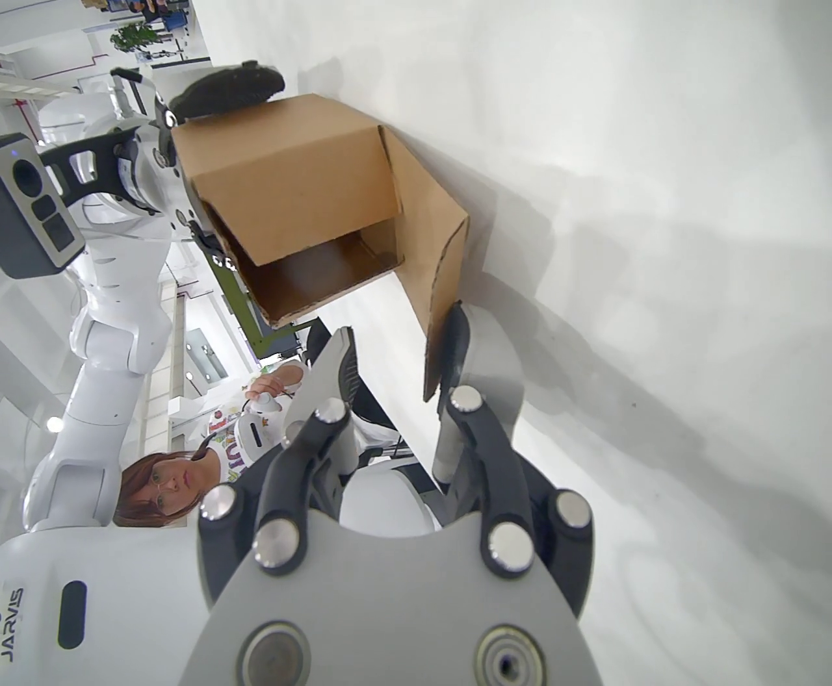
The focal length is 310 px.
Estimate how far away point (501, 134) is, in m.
0.085
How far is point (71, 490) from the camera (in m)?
0.422
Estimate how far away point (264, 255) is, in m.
0.126
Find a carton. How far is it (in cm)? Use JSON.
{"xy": [313, 196], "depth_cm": 12.5}
